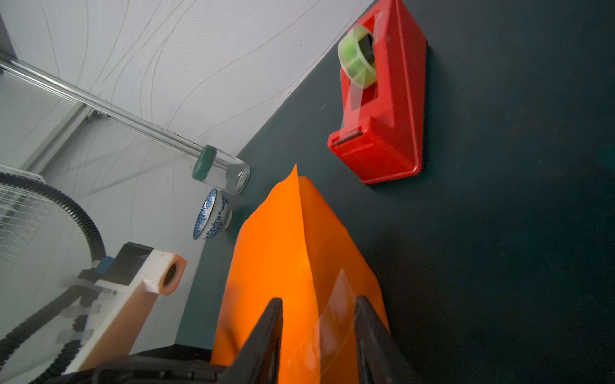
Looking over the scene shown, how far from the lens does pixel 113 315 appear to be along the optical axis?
0.513 feet

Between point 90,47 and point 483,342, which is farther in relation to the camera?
point 90,47

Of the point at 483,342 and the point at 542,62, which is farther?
the point at 542,62

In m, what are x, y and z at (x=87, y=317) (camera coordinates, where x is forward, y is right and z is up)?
(0.163, -0.173, -0.094)

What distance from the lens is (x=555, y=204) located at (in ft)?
0.379

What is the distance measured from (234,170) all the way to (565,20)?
535 mm

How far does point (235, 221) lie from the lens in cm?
50.4

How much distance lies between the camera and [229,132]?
685mm

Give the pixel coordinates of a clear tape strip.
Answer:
(335, 308)

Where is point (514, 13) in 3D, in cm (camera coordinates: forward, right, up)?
(17.2, 16.0, 12.9)

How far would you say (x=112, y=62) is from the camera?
52.0cm

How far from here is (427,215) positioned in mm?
166

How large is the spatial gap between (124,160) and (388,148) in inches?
29.73

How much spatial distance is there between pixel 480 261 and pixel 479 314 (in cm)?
2.8

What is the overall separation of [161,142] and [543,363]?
2.839ft

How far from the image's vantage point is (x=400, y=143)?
17.1 cm

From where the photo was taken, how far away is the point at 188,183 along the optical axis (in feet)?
2.325

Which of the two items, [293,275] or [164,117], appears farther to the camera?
[164,117]
